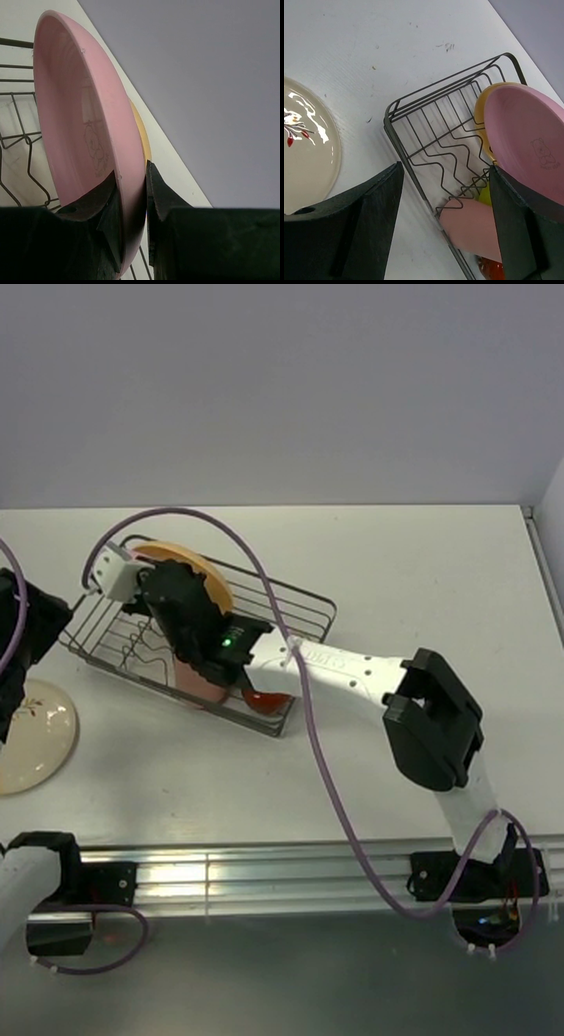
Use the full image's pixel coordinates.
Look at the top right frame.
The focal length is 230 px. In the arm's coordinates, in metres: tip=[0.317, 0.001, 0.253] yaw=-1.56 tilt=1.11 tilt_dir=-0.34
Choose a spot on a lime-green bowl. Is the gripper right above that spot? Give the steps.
Lime-green bowl: pixel (483, 196)
Going straight down, the gripper lands at: (361, 167)
Gap right in the picture ≈ 0.215 m
Gap up in the picture ≈ -0.050 m
Picture right, in the arm's axes = (cos(yaw), sin(yaw)) = (cos(-1.56), sin(-1.56)) = (0.011, -1.000)
Picture up, in the arm's axes = (-sin(yaw), cos(yaw)) = (1.000, 0.011)
Move = gap right · picture right + gap up · picture up = 0.215 · (0.011, -1.000) + (-0.050) · (1.000, 0.011) = (-0.048, -0.216) m
Target = tip + move = (0.317, 0.001) + (-0.048, -0.216) = (0.269, -0.215) m
Length of the move = √((-0.048)² + (-0.216)²) = 0.221 m
Lined up (within 0.02 m)? 0.221 ≥ 0.02, so no
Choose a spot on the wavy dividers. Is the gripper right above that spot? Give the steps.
Wavy dividers: pixel (441, 164)
Going straight down, the gripper lands at: (361, 167)
Gap right in the picture ≈ 0.138 m
Gap up in the picture ≈ 0.008 m
Picture right, in the arm's axes = (cos(yaw), sin(yaw)) = (cos(-1.56), sin(-1.56)) = (0.011, -1.000)
Picture up, in the arm's axes = (-sin(yaw), cos(yaw)) = (1.000, 0.011)
Move = gap right · picture right + gap up · picture up = 0.138 · (0.011, -1.000) + 0.008 · (1.000, 0.011) = (0.010, -0.138) m
Target = tip + move = (0.317, 0.001) + (0.010, -0.138) = (0.327, -0.137) m
Length of the move = √(0.010² + (-0.138)²) = 0.138 m
Lined up (within 0.02 m)? 0.138 ≥ 0.02, so no
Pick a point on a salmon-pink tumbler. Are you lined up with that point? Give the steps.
Salmon-pink tumbler: pixel (473, 224)
Going straight down, the gripper lands at: (361, 167)
Gap right in the picture ≈ 0.136 m
Gap up in the picture ≈ -0.079 m
Picture right, in the arm's axes = (cos(yaw), sin(yaw)) = (cos(-1.56), sin(-1.56)) = (0.011, -1.000)
Picture up, in the arm's axes = (-sin(yaw), cos(yaw)) = (1.000, 0.011)
Move = gap right · picture right + gap up · picture up = 0.136 · (0.011, -1.000) + (-0.079) · (1.000, 0.011) = (-0.078, -0.137) m
Target = tip + move = (0.317, 0.001) + (-0.078, -0.137) = (0.239, -0.136) m
Length of the move = √((-0.078)² + (-0.137)²) = 0.158 m
Lined up (within 0.02 m)? 0.158 ≥ 0.02, so no
